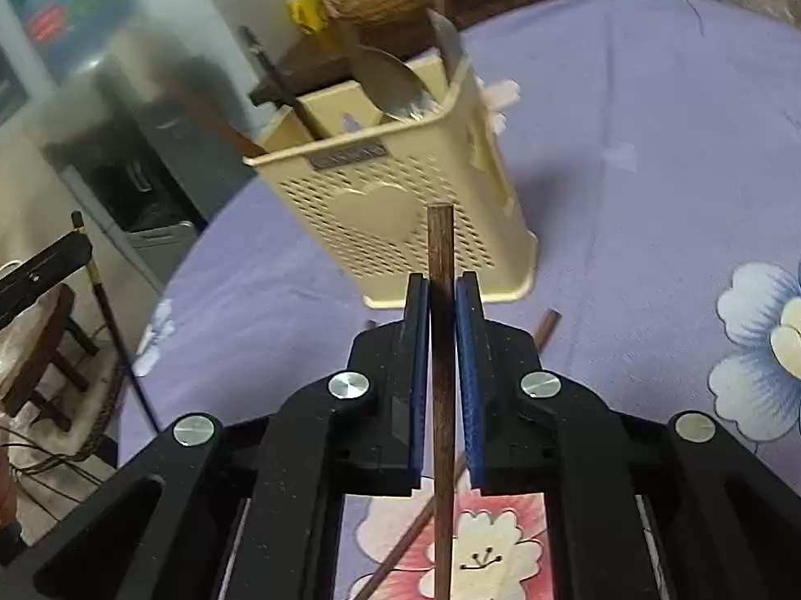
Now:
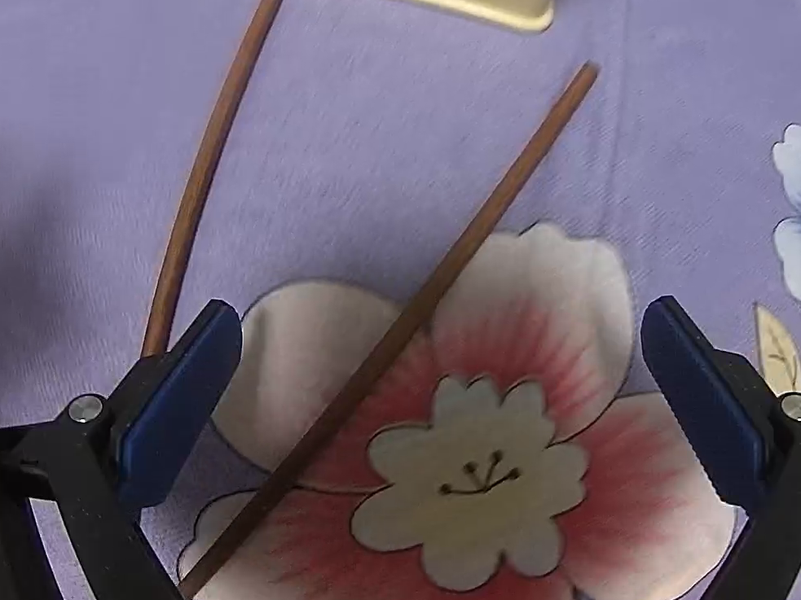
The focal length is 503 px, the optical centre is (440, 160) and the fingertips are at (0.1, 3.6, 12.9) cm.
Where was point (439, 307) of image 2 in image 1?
[460, 480]
